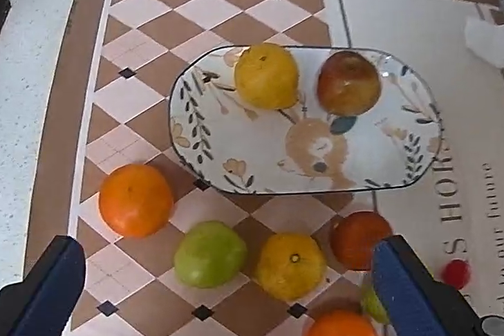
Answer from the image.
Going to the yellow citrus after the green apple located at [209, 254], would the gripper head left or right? Right.
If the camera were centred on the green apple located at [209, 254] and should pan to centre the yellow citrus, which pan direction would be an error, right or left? Left.
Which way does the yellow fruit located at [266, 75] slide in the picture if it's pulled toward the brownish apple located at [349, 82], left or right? Right.
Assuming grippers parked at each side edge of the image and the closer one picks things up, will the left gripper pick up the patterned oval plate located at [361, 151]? No.
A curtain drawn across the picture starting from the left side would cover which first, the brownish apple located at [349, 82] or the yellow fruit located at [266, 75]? The yellow fruit.
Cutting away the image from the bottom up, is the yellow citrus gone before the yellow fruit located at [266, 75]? Yes.
